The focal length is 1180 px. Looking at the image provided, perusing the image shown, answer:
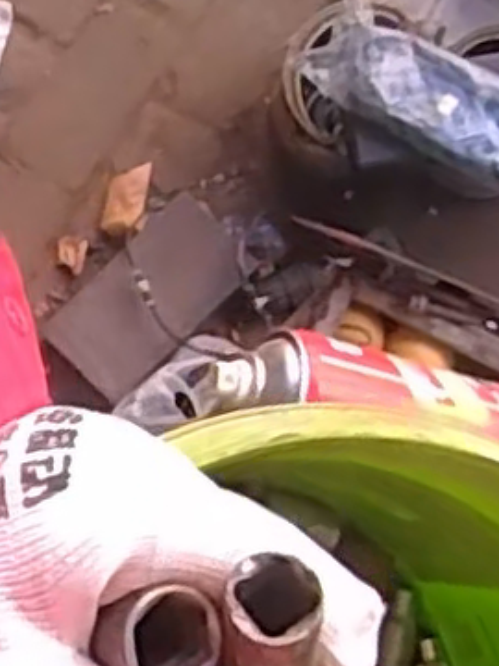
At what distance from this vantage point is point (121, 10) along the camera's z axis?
132.1 centimetres

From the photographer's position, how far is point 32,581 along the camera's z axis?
10.24 inches

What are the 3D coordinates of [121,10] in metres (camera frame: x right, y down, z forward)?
(-0.147, -0.369, 1.321)

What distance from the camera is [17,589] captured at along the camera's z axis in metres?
0.26

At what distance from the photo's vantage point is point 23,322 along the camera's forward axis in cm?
36.1

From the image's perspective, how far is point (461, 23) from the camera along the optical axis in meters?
1.37

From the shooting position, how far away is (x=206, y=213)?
1273 mm

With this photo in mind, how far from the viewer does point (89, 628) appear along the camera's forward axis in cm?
26.7

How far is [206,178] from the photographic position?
1.30 metres

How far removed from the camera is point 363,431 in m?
0.34

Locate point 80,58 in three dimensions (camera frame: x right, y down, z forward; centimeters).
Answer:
(-19.3, -31.4, 132.1)

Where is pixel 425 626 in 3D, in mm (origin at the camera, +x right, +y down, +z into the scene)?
(84, 140, 583)

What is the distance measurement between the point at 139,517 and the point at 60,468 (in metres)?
0.02

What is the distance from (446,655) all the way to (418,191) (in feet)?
2.68
